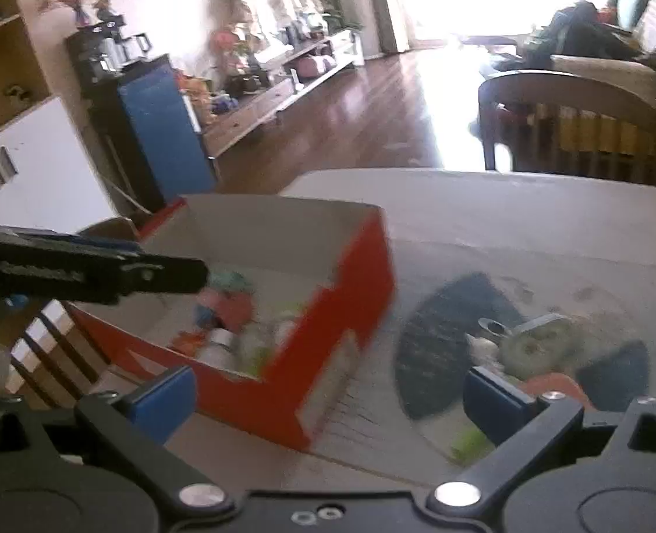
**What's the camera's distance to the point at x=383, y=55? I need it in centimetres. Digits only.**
453.9

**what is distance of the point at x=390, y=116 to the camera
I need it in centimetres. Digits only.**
299.6

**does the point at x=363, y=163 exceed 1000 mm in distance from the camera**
Yes.

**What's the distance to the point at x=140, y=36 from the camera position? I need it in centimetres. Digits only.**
202.2

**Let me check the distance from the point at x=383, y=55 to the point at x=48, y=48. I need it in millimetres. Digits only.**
3722

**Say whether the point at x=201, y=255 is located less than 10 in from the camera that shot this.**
No.

